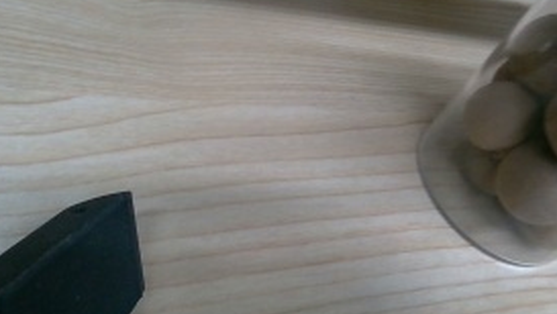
Which is the more faraway one, the point at (509, 190) or the point at (237, 290)? Answer: point at (509, 190)
Which is the more faraway one, the point at (13, 5) or the point at (286, 54)? Answer: point at (286, 54)
Which is the more faraway one, the point at (82, 43) or the point at (339, 111)? Answer: point at (339, 111)
In this picture, how far from the camera is the point at (384, 268) (centimeters)? Answer: 14
How far would I have to move to get from the point at (286, 54) to the point at (237, 290) in a straight line (centimeters)? Answer: 11
I want to know how far the point at (339, 111) is from the point at (509, 190). (in centimeters) Answer: 7
Find the distance between the point at (384, 268) and the point at (82, 43). (in centimeters) Answer: 12
